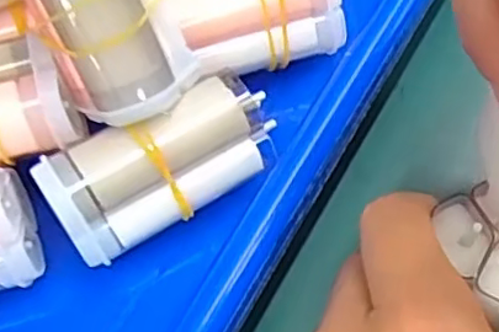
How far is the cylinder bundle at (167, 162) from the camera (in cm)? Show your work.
Edge pixels: (55, 218), (262, 99)
Real size ~ 7.1 cm
Size in pixels = sqrt((262 - 55)**2 + (218 - 99)**2) = 239 px
Focal length ~ 720 px
Depth = focal length * real size / size in pixels = 720 * 7.1 / 239 = 21.4 cm
